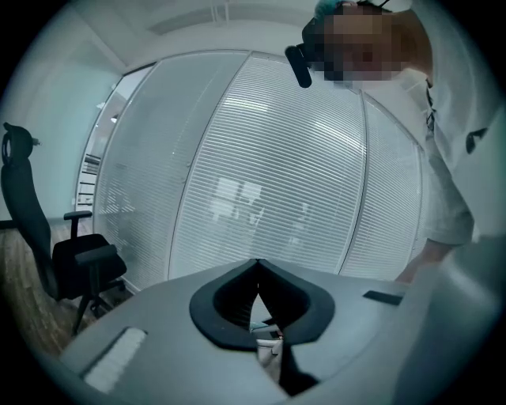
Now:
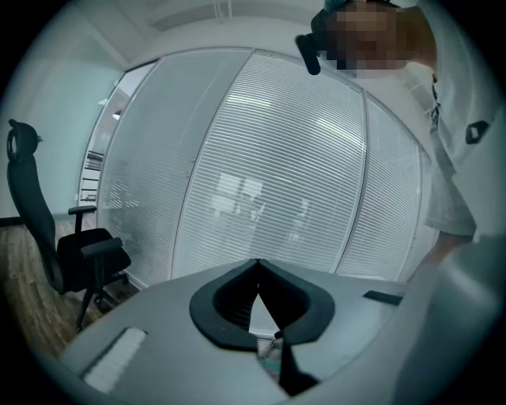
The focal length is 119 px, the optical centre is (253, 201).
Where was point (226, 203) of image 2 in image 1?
[224, 207]
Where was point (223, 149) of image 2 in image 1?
[219, 152]
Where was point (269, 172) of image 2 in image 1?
[267, 177]
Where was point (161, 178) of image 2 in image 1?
[156, 183]
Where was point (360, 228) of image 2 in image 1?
[362, 231]
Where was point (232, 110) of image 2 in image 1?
[228, 113]
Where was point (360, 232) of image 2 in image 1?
[361, 236]
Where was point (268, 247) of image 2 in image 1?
[267, 254]
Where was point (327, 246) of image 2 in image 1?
[329, 251]
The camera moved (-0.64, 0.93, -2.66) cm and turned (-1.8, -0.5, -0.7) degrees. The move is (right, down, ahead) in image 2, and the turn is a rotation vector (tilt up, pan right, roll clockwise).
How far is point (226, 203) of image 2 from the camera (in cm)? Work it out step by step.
In image 1: (224, 207)
Lens distortion: small
Without the rotation = (224, 207) rotated by (1.8, 0.5, 0.7) degrees = (225, 203)
Disparity in x = 225 - 226 = -1 px, too small to triangulate
Depth ≈ 68.5 cm
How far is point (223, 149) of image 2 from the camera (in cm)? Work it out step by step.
In image 1: (219, 152)
Lens distortion: small
Without the rotation = (219, 152) rotated by (1.8, 0.5, 0.7) degrees = (220, 147)
Disparity in x = 220 - 223 = -3 px, too small to triangulate
Depth ≈ 67.7 cm
